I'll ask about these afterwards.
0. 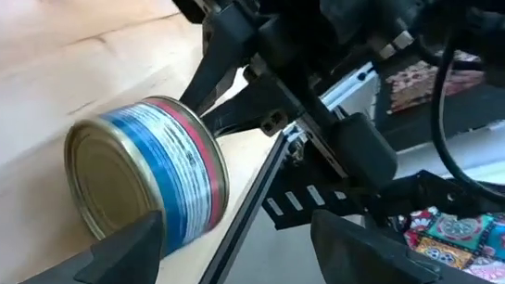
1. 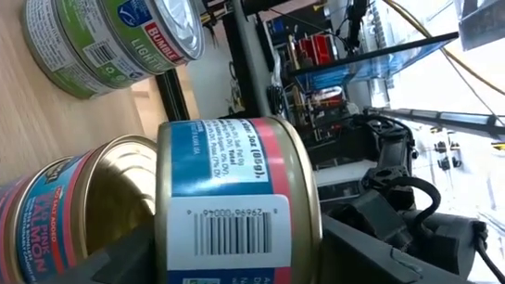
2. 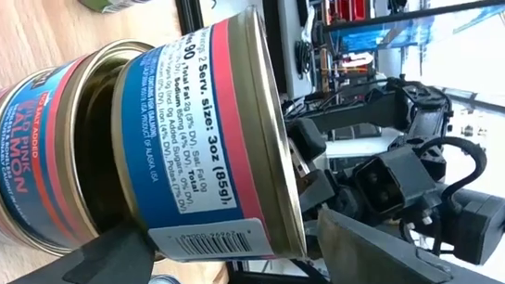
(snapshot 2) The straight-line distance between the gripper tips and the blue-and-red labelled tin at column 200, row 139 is 46 millimeters.
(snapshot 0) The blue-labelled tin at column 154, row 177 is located 37 millimeters from the end effector's fingertips.
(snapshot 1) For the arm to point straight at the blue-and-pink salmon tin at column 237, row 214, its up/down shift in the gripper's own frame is 17 millimeters up.
